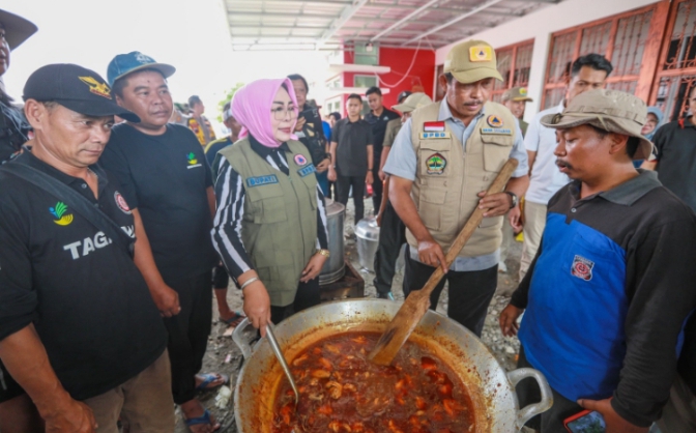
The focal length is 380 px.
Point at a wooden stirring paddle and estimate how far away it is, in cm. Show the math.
Location: (422, 295)
Edges: (376, 362), (515, 161)
Size in pixels = √((515 - 376)² + (362 - 161)²) = 244 px
Actual size ≈ 72.3 cm
Distance = focal length · actual size / size in pixels = 380 · 72.3 / 244 = 112.6 cm
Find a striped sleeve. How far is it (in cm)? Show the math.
Location: (230, 221)
Edges: (225, 159), (235, 282)
Size in pixels = √((235 - 225)² + (282 - 159)²) = 123 px
Actual size ≈ 39.5 cm
Distance = focal length · actual size / size in pixels = 380 · 39.5 / 123 = 122.0 cm
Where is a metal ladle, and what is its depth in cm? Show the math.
Location: (282, 359)
Edges: (267, 324), (298, 402)
Size in pixels = √((298 - 267)² + (402 - 324)²) = 84 px
Actual size ≈ 21.6 cm
Distance = focal length · actual size / size in pixels = 380 · 21.6 / 84 = 97.7 cm
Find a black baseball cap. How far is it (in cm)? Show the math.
Location: (75, 90)
Edges: (29, 76), (139, 117)
Size in pixels = √((139 - 29)² + (117 - 76)²) = 117 px
Actual size ≈ 28.2 cm
Distance = focal length · actual size / size in pixels = 380 · 28.2 / 117 = 91.6 cm
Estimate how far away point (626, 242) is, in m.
0.88
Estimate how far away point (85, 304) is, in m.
0.93
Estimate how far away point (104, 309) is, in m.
0.96
